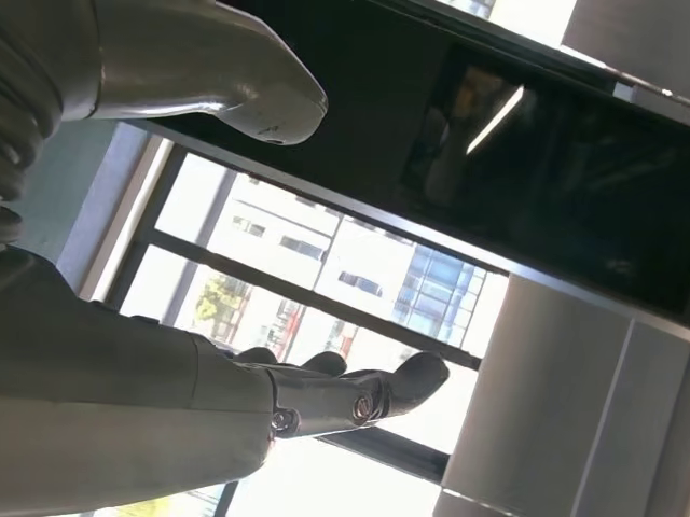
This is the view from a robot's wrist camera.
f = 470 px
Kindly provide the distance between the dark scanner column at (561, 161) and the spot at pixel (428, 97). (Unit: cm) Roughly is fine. 10
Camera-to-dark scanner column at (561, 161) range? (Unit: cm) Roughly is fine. 32
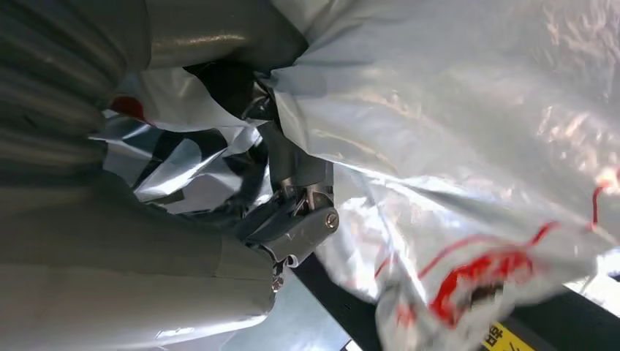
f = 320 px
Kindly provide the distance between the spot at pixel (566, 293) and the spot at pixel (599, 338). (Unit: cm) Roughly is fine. 3
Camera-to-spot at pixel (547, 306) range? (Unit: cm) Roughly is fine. 23
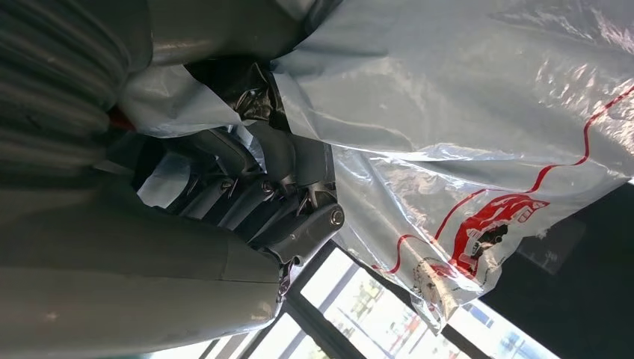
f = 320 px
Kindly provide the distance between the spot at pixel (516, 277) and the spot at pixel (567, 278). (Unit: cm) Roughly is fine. 3
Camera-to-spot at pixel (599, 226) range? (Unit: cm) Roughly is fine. 24
